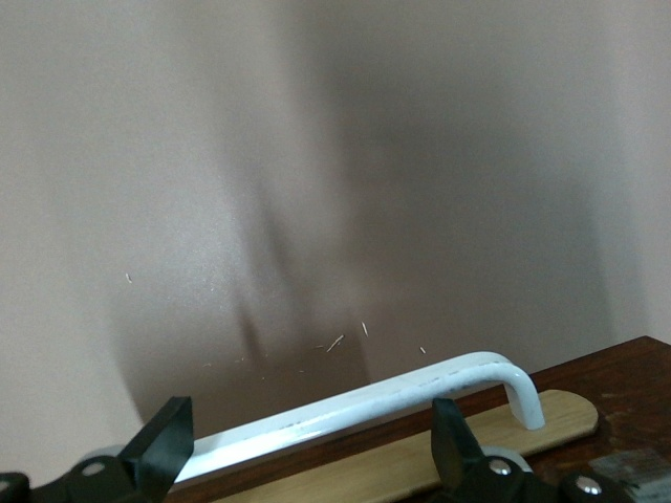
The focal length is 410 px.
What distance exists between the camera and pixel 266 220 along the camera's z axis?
10.96 inches

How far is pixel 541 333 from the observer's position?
0.310m

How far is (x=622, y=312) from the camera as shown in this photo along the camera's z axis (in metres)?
0.314

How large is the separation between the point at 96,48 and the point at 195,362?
215mm

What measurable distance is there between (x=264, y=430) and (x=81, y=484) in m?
0.062

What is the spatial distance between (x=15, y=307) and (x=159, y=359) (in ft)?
0.331

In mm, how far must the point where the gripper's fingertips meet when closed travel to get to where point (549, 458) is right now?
99

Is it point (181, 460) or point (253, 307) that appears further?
point (253, 307)

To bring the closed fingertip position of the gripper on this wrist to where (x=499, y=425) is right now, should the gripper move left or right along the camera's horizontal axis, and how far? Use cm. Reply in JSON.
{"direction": "right", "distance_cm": 8.1}

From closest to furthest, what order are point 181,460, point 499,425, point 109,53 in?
point 181,460
point 499,425
point 109,53

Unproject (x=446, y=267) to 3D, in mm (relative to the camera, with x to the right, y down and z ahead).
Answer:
(78, 8, 295)

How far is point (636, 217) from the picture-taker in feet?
0.994

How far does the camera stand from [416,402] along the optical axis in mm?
155

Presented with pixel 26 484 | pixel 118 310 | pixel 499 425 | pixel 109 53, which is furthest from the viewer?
pixel 118 310

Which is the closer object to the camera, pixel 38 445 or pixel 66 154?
pixel 66 154

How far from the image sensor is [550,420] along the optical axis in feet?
0.572

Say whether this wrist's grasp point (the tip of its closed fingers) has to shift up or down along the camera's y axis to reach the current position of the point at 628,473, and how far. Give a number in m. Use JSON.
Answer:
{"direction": "down", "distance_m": 0.020}

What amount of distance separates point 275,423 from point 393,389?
4.6 cm

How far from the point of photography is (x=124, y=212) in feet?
0.882

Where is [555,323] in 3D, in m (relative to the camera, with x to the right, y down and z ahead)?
(0.166, 0.052, 0.310)

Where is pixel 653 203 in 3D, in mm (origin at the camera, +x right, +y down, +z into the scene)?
(237, -39, 302)

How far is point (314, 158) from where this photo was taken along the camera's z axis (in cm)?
27.5

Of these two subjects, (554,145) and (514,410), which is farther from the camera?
(554,145)

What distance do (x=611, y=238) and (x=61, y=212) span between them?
391mm

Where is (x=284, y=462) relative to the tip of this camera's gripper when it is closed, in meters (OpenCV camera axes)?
(-0.014, 0.032, 0.020)

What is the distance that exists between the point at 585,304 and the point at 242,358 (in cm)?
26.2

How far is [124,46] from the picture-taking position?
254 millimetres
